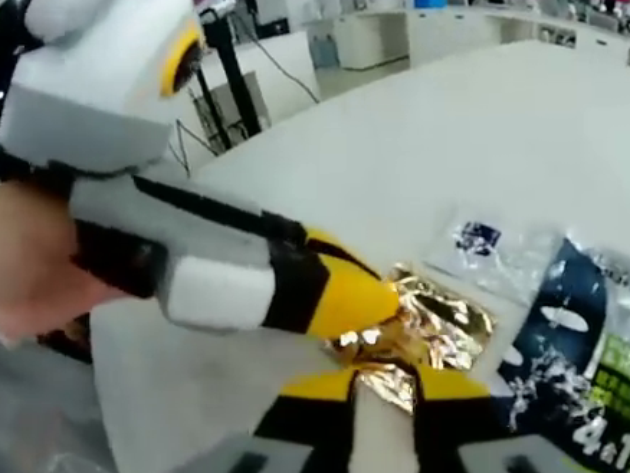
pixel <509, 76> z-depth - 0.346 meters
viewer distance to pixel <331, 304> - 0.105 meters
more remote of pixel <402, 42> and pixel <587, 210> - pixel <402, 42>
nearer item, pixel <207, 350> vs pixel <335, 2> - pixel <207, 350>
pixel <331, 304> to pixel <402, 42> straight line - 3.910 meters
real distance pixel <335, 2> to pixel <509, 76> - 3.608 meters
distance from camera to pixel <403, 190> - 0.209 meters
